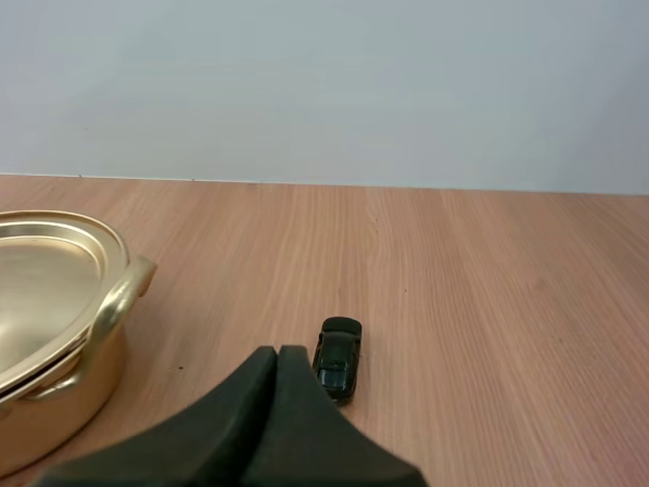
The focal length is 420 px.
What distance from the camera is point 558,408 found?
247mm

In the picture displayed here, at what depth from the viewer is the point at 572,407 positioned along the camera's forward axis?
24.7 centimetres

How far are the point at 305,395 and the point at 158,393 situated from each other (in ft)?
0.679

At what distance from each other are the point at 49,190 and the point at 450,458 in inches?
19.42

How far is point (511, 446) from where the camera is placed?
0.227 m

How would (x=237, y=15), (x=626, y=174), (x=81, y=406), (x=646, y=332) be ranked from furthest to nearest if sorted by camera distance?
1. (x=626, y=174)
2. (x=237, y=15)
3. (x=646, y=332)
4. (x=81, y=406)

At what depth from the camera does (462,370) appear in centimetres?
27.0

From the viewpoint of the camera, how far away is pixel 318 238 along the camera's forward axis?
40.0 cm

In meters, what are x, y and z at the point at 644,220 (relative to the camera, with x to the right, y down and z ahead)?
(0.330, -0.024, 0.428)

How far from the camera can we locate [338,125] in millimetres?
451

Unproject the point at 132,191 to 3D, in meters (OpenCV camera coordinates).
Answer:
(-0.218, -0.059, 0.478)

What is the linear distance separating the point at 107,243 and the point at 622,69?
0.477m

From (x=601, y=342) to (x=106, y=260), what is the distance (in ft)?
1.087

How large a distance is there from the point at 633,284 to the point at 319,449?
1.250ft

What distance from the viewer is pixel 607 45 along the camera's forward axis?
392 millimetres

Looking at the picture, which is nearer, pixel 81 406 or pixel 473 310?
pixel 81 406

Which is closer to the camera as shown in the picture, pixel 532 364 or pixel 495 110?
pixel 532 364

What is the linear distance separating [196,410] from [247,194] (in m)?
0.411

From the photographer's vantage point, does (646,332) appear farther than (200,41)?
No

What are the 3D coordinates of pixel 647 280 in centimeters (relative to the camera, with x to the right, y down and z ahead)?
(27.2, 3.1, 34.8)

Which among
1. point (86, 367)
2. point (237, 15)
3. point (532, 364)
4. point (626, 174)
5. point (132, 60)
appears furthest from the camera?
point (626, 174)

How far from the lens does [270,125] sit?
0.455 meters

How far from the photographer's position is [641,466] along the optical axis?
21.8 cm
